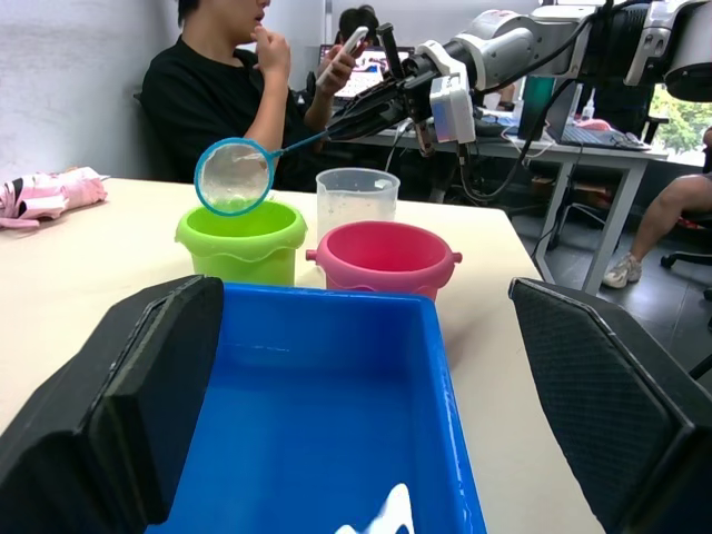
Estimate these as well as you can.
1. What's the z-distance of the point at <297, 221> from the camera?
A. 75.8 centimetres B. 40.7 centimetres C. 21.8 centimetres
B
2. Farther one, the point at <78, 107> or the point at <617, 349>?
A. the point at <78, 107> B. the point at <617, 349>
A
3. What's the distance to the point at <537, 19> from the camera position?
A. 36.8 centimetres B. 26.0 centimetres
A
